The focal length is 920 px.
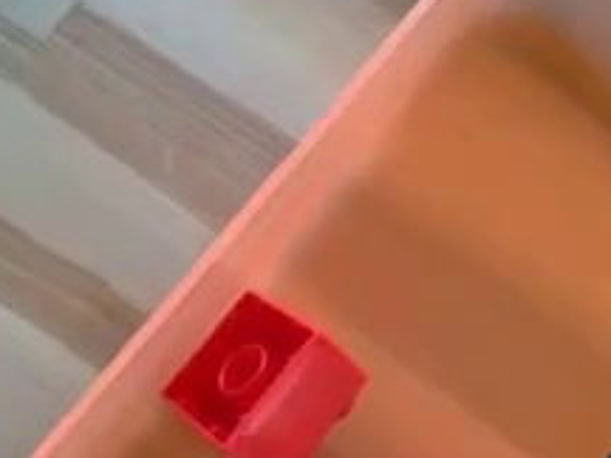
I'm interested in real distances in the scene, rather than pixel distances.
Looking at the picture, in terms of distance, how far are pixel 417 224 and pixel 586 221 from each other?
0.045 metres

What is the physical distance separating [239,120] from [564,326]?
0.322 ft

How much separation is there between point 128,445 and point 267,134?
84 mm

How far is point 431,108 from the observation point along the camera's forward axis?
0.783ft

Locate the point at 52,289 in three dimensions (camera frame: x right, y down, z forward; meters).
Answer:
(-0.061, 0.015, 0.224)

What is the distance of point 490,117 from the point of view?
240mm

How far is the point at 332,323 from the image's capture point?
8.97 inches

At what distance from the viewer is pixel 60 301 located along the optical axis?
22.4cm

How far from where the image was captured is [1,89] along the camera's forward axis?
0.232m

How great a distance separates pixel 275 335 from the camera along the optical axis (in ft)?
0.651

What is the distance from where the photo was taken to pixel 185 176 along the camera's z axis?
9.14 inches

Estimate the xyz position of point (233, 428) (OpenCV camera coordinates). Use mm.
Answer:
(-15, 42, 191)

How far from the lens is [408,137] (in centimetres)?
23.7

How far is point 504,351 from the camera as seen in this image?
23.1cm

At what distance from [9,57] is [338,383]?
115 mm

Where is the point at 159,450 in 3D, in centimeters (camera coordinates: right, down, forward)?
(-3.5, 5.4, 21.9)

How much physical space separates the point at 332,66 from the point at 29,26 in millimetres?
75
